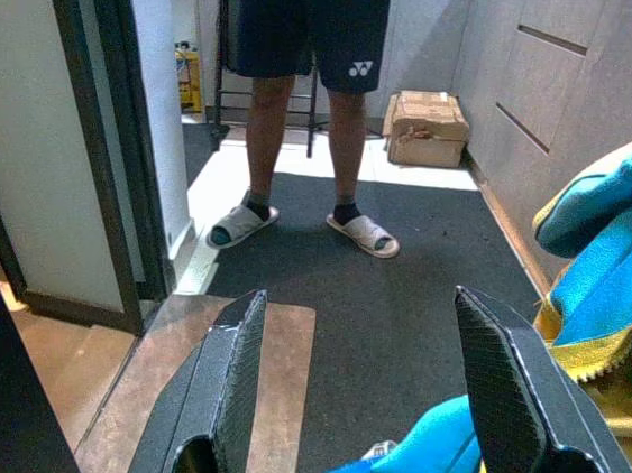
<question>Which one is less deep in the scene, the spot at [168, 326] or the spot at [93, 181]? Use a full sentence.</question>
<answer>Of the spot at [168, 326] and the spot at [93, 181], the one in front from the camera's view is the spot at [93, 181].</answer>
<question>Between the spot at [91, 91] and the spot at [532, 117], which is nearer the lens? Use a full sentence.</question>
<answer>For the spot at [532, 117] versus the spot at [91, 91], closer to the camera is the spot at [91, 91].</answer>
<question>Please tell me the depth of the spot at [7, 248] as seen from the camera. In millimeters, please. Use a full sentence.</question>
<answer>The spot at [7, 248] lies at roughly 940 millimetres from the camera.</answer>
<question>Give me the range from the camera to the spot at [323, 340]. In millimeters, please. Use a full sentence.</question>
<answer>Looking through the camera, the spot at [323, 340] is about 1011 millimetres away.</answer>
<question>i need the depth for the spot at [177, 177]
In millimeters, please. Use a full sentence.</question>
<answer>The camera sees the spot at [177, 177] at a depth of 1112 millimetres.</answer>
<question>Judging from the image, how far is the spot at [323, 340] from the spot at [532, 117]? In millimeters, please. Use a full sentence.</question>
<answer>Taking depth into account, the spot at [323, 340] and the spot at [532, 117] are 895 millimetres apart.</answer>
